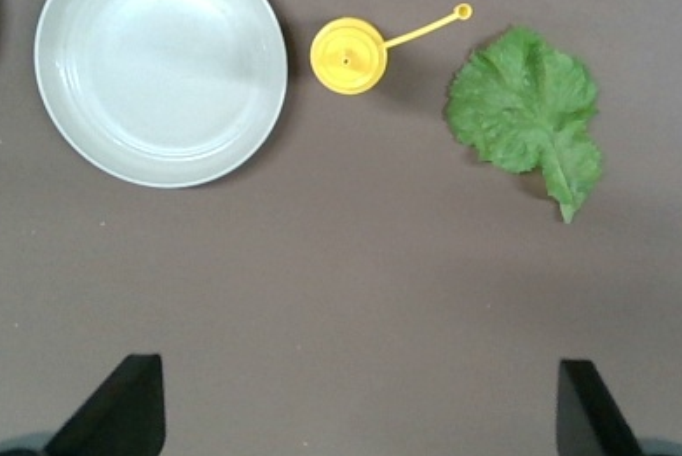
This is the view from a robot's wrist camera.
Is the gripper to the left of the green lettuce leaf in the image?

Yep

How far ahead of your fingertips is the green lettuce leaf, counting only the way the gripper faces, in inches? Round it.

About 16 in

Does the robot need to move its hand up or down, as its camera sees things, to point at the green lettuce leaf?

Up

